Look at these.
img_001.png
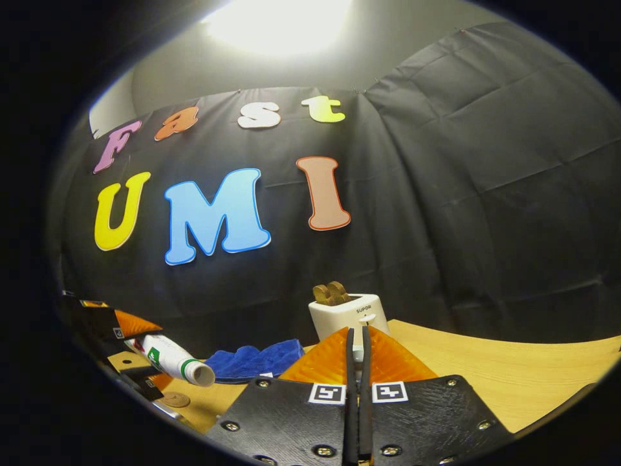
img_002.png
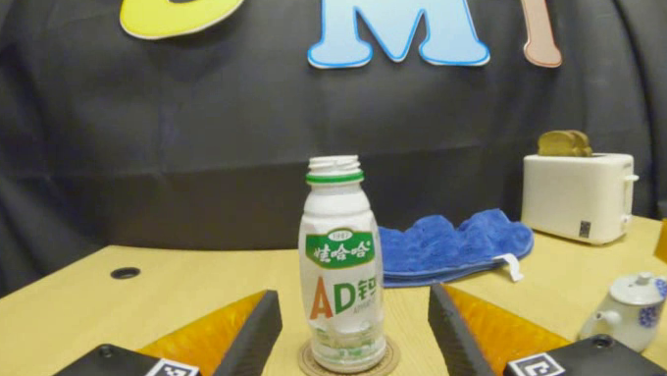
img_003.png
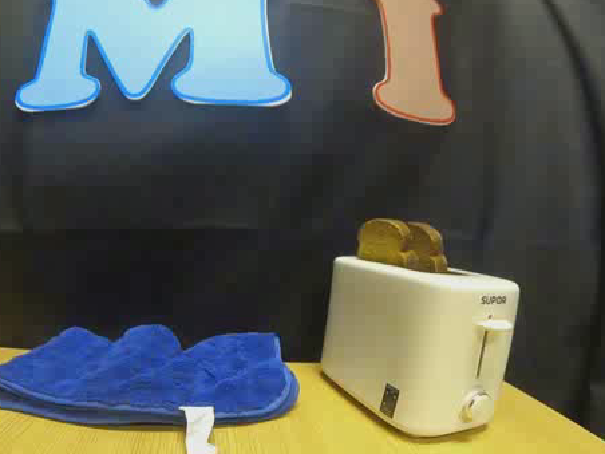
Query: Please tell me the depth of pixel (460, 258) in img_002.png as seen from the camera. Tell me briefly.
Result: Around 39.6 centimeters.
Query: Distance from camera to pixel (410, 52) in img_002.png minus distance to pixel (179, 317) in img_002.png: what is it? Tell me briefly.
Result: About 21.6 centimeters.
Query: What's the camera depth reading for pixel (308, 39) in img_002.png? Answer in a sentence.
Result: The camera is 53.0 centimeters from pixel (308, 39) in img_002.png.
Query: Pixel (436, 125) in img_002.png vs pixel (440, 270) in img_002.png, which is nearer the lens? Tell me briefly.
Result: Should be pixel (440, 270) in img_002.png.
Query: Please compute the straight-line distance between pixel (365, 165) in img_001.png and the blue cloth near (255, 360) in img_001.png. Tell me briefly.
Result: Around 87.9 centimeters.
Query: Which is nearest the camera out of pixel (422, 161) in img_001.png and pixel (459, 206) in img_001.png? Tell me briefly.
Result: Closer: pixel (459, 206) in img_001.png
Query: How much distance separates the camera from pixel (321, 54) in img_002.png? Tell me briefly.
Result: Looks like 53.4 centimeters.
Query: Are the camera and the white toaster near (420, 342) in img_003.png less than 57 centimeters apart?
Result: Yes
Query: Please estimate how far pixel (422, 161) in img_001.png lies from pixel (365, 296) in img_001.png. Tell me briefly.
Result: Roughly 50.4 centimeters in a straight line.
